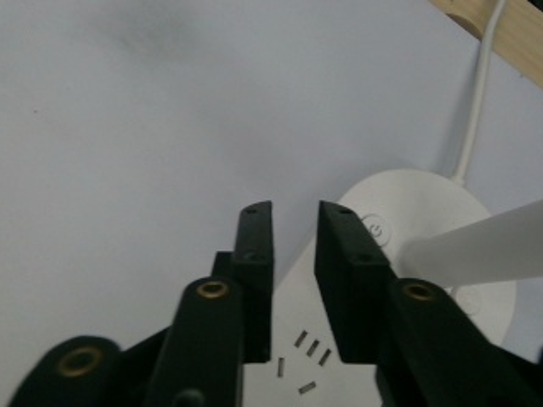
**Question:** Please report the distance between the lens and the surface at 301,56.
(a) 23.6 cm
(b) 49.6 cm
**Answer:** a

**Question:** Estimate the camera's range to the surface at 175,29.
(a) 22.9 cm
(b) 42.5 cm
(c) 79.0 cm
**Answer:** a

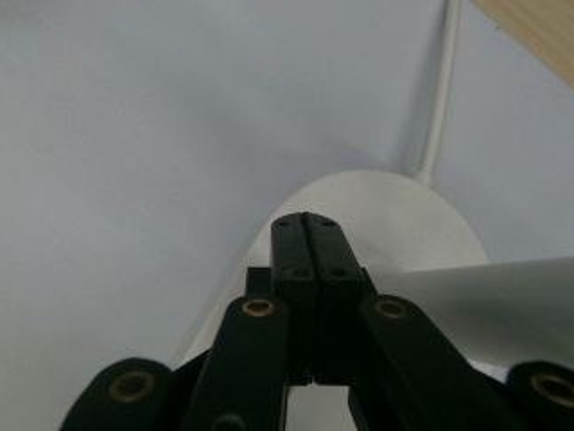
**Question:** Please report the distance between the lens and the surface at 252,187.
(a) 16.6 cm
(b) 8.9 cm
**Answer:** a

**Question:** Estimate the camera's range to the surface at 426,324.
(a) 7.0 cm
(b) 15.4 cm
(c) 10.4 cm
(d) 22.9 cm
**Answer:** a

